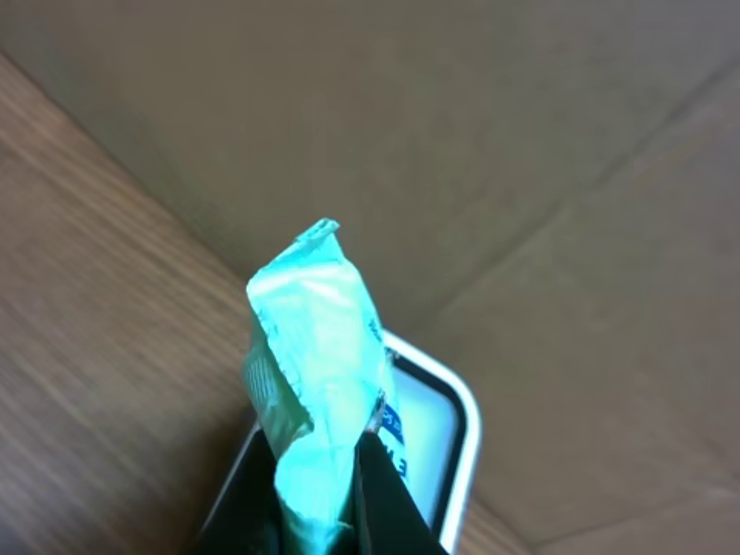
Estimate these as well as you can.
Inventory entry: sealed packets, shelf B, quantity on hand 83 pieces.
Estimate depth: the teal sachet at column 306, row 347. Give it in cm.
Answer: 8.7 centimeters
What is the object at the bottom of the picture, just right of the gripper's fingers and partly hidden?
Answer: It is a light-coloured, rounded-corner container or lid with a white rim and a dark line inside it.
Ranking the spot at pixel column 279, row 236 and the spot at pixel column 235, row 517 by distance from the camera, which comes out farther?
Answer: The spot at pixel column 279, row 236
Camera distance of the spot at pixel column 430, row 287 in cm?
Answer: 25.3 centimeters
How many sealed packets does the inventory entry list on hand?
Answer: 83 pieces
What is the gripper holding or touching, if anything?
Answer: The gripper is holding a crinkled teal packet between its dark fingers.
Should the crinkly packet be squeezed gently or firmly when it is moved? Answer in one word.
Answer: Gently
